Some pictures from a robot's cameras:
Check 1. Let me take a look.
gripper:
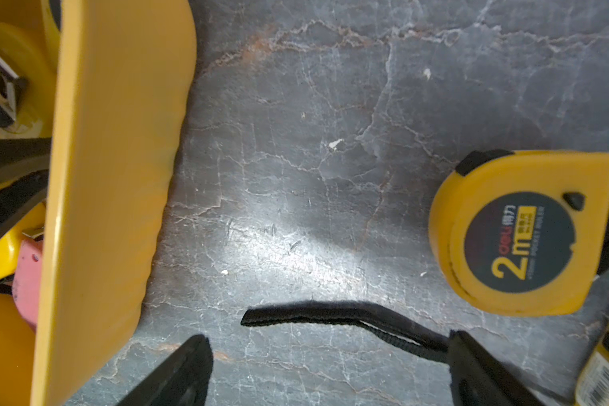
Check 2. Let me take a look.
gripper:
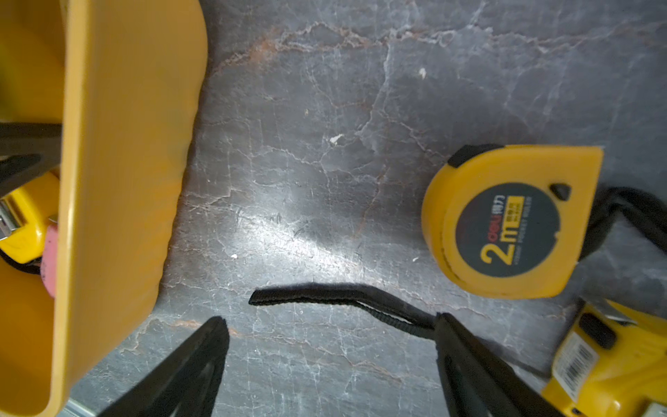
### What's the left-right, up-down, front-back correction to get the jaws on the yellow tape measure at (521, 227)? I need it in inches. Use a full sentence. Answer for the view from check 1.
The move that takes the tool tip to the yellow tape measure at (521, 227), in its own frame, is 2.7 inches right, 1.5 inches up and 0.7 inches forward.

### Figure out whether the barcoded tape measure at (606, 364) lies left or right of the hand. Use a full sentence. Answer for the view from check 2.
The barcoded tape measure at (606, 364) lies to the gripper's right.

